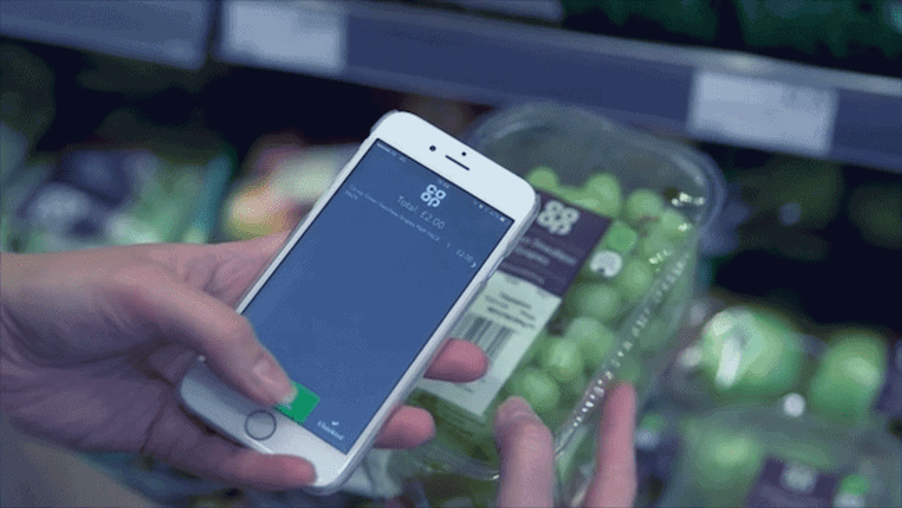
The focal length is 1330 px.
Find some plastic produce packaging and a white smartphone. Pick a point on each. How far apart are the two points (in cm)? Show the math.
Plastic produce packaging: pixel (575, 282), depth ~ 57.8 cm
White smartphone: pixel (368, 292), depth ~ 53.1 cm
Difference in the image plane ~ 8.7 cm
Depth difference = 57.8 - 53.1 = 4.7 cm
Distance = sqrt(difference in the image plane**2 + depth difference**2) = sqrt(8.7**2 + 4.7**2) = 9.9 cm
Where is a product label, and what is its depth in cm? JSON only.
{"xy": [521, 297], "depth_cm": 56.5}
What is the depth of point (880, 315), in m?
0.644
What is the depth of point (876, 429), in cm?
61.2
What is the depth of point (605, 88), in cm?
55.2
